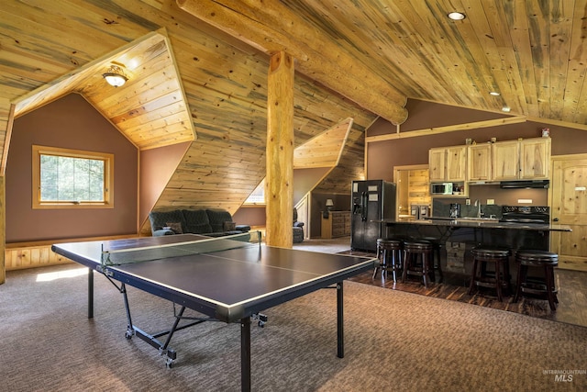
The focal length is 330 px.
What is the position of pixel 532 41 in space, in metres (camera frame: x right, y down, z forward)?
(2.14, -1.38, 2.99)

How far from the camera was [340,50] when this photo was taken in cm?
466

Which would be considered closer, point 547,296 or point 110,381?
point 110,381

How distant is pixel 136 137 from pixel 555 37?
6508 mm

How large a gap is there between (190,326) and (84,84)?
4.76 metres

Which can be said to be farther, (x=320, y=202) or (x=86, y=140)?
(x=320, y=202)

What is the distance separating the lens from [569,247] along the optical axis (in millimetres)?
5723

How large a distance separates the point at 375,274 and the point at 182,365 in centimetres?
337

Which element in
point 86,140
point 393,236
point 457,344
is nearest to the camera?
point 457,344

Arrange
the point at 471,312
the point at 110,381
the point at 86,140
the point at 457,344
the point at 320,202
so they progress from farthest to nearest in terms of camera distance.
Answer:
the point at 320,202, the point at 86,140, the point at 471,312, the point at 457,344, the point at 110,381

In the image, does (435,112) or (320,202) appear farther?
(320,202)

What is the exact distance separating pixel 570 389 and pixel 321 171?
751 cm

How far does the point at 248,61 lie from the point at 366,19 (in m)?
2.05

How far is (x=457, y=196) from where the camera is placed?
654cm

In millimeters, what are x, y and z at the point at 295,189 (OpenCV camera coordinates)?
(68, -191, 9930)

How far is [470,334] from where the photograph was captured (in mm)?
2908

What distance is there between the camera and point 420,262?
4930mm

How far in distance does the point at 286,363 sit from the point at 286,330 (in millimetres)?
594

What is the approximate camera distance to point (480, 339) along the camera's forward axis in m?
2.82

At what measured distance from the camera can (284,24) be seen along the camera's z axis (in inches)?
145

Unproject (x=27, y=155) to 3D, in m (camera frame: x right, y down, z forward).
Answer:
(-4.47, -0.68, 5.59)

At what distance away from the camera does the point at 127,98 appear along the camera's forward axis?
555cm

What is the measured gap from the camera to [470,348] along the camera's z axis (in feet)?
8.66
